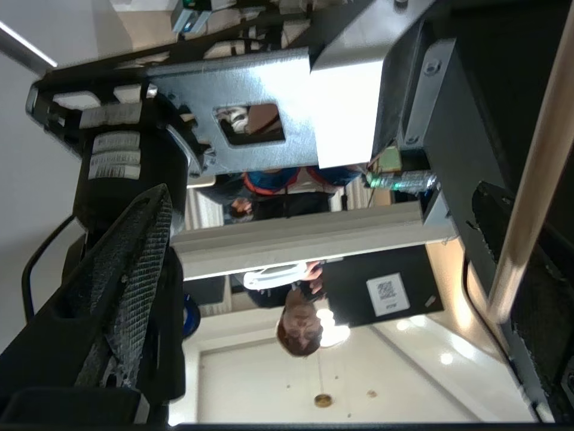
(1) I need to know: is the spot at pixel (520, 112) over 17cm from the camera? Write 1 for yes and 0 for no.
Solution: 1
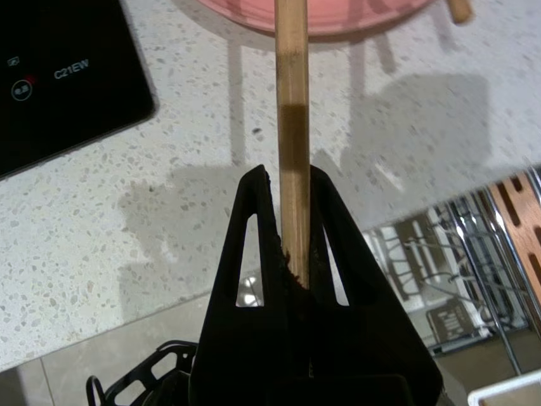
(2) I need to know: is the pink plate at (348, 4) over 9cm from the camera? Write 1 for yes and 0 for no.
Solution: 1
